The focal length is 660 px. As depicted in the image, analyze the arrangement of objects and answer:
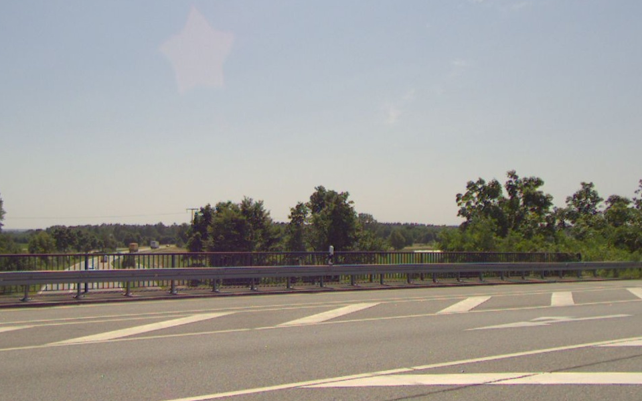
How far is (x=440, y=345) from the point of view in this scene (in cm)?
870

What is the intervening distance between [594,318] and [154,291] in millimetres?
9608

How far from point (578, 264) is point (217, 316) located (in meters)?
25.5

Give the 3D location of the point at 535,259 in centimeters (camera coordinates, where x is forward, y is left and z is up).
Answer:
(2832, -843, -232)

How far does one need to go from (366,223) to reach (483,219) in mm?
20653

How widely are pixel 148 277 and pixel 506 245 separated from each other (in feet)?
70.7

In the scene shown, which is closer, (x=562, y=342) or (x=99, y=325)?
(x=562, y=342)

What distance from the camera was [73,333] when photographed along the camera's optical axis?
9.32m

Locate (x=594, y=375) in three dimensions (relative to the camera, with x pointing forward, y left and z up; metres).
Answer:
(7.18, -2.71, -1.71)

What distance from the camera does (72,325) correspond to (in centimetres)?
1001

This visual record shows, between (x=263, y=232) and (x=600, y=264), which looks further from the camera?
(x=263, y=232)

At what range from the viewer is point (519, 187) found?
1553 inches

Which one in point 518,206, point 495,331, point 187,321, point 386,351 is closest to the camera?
point 386,351

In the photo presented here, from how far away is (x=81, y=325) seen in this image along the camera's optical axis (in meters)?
10.1

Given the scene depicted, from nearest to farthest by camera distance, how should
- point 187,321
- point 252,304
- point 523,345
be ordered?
point 523,345, point 187,321, point 252,304

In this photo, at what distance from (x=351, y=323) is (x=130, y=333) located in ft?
12.0

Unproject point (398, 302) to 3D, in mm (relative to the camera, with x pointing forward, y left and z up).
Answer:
(14932, -1641, -2157)

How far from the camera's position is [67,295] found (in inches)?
575

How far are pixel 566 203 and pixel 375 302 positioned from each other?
42645mm

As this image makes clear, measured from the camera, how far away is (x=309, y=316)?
38.7 feet

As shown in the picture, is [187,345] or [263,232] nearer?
[187,345]

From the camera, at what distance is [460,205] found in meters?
43.1

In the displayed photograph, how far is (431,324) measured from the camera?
10933 mm
